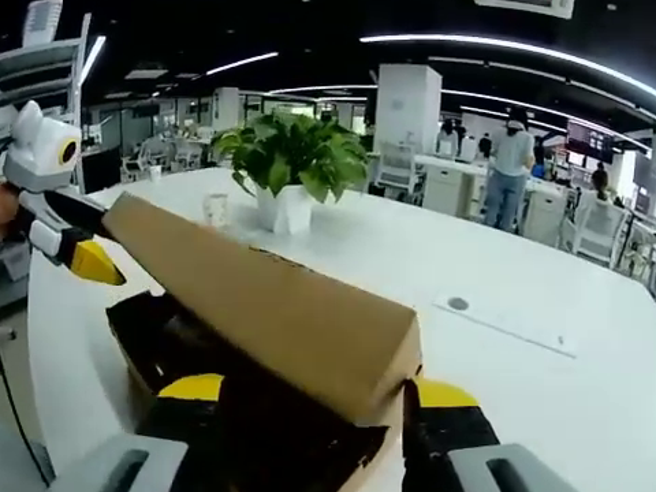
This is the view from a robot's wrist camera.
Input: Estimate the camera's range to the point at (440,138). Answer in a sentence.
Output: The camera sees the point at (440,138) at a depth of 16 ft.
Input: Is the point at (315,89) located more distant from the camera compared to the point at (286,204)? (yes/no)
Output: Yes
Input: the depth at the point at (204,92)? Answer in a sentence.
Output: The distance from the camera to the point at (204,92) is 19 ft.
